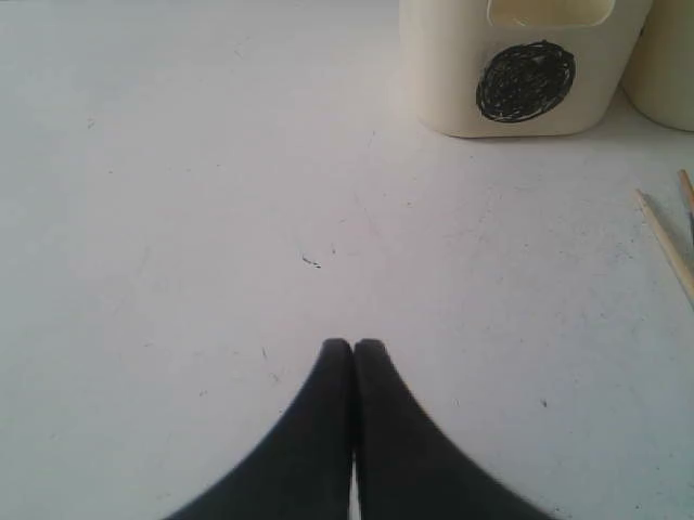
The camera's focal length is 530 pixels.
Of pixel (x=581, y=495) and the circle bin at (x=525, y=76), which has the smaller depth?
Pixel (x=581, y=495)

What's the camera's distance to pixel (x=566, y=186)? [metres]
0.373m

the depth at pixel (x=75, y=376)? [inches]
10.3in

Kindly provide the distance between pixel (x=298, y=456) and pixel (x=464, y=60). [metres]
0.344m

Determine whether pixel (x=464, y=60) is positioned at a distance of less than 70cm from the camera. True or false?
True

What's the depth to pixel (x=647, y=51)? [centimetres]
41.6cm

